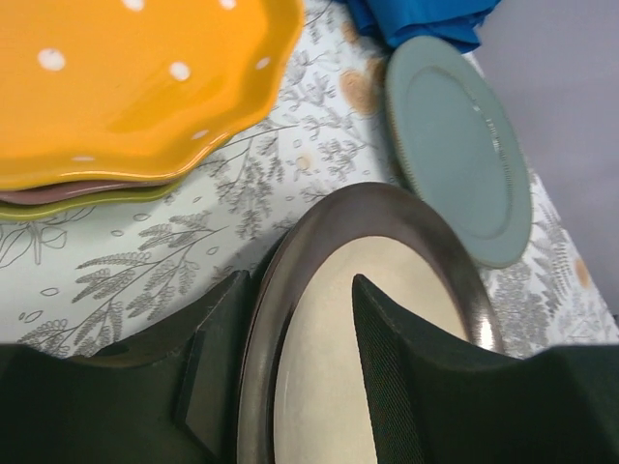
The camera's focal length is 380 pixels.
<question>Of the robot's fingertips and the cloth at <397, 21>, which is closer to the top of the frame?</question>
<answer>the cloth at <397, 21></answer>
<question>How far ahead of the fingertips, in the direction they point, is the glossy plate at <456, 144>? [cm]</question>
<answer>20.9 cm</answer>
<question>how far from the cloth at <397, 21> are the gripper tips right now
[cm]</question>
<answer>23.8 cm</answer>
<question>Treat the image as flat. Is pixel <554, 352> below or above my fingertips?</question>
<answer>below</answer>
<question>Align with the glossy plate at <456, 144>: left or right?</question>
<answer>right</answer>
